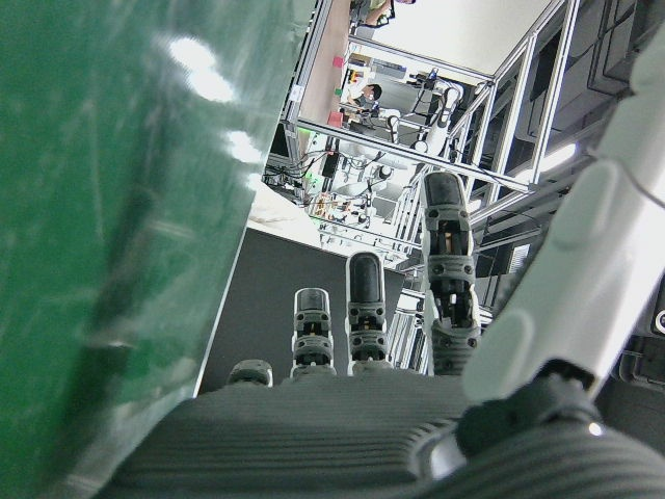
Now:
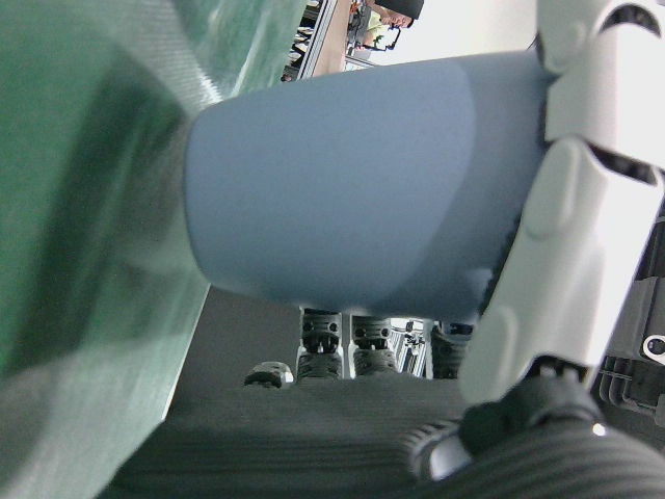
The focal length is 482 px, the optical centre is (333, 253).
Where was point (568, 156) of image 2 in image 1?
moved
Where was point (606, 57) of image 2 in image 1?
out of view
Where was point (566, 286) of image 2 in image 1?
moved
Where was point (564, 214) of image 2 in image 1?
moved
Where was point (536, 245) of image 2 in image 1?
moved
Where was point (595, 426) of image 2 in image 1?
on the gripper
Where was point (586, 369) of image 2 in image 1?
on the gripper
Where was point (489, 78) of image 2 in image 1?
out of view
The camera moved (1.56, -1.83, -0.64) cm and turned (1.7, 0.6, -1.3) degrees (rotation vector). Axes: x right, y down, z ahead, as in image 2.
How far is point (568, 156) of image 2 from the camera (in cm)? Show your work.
Match in image 1: it moved, so can't triangulate
Depth by eye ≈ 7.1 cm
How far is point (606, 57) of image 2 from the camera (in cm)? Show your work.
Match in image 1: out of view, so can't triangulate
Depth by eye ≈ 7.2 cm
